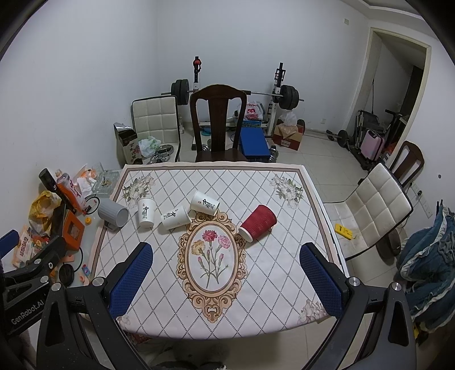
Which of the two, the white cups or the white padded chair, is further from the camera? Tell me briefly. That's the white padded chair.
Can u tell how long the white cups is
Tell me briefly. Looks like 10.5 cm.
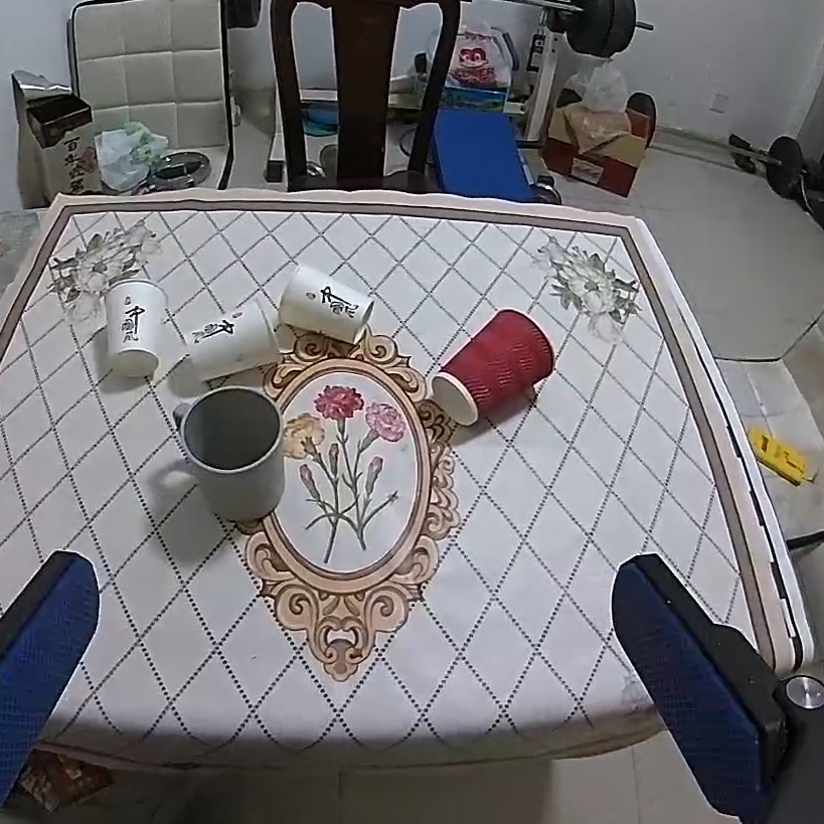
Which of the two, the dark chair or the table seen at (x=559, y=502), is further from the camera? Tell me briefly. That's the dark chair.
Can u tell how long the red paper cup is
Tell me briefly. Looks like 13.1 cm.
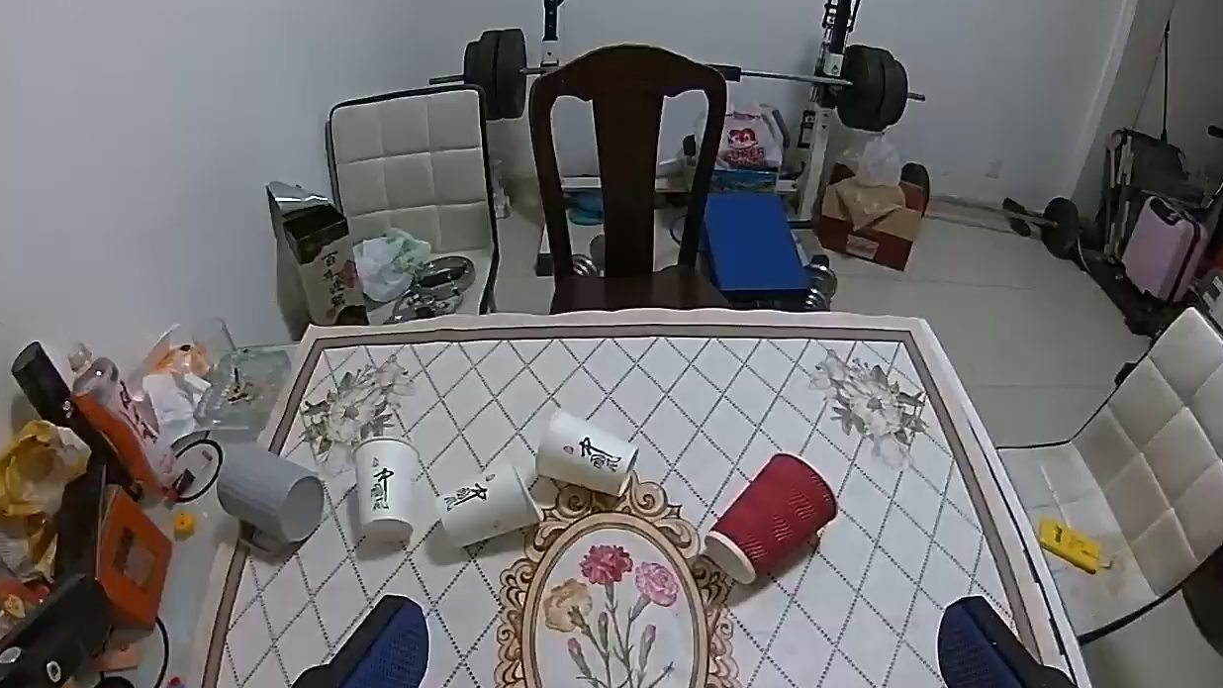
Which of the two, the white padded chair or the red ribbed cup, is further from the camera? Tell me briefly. That's the white padded chair.
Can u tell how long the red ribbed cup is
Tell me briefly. Looks like 12.8 cm.
